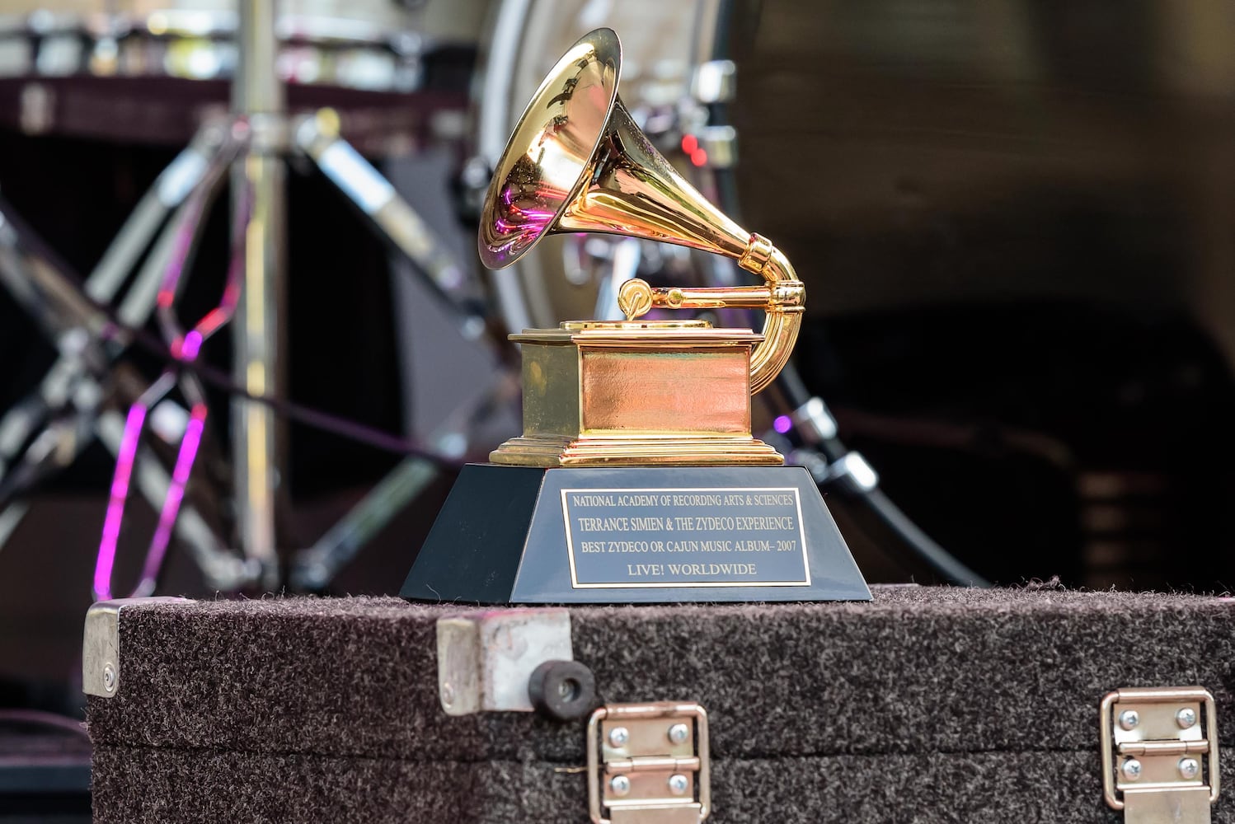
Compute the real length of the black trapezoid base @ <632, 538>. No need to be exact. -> Tip to tip, the black trapezoid base @ <632, 538> measures about 161 mm.
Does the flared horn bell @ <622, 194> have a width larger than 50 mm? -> yes
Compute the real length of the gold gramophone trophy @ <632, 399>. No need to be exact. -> Tip to tip, the gold gramophone trophy @ <632, 399> measures about 225 mm.
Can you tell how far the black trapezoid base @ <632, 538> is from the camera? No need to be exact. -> Measured from the camera, the black trapezoid base @ <632, 538> is 1066 mm away.
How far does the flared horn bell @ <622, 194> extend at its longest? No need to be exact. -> The physical length of the flared horn bell @ <622, 194> comes to roughly 146 mm.
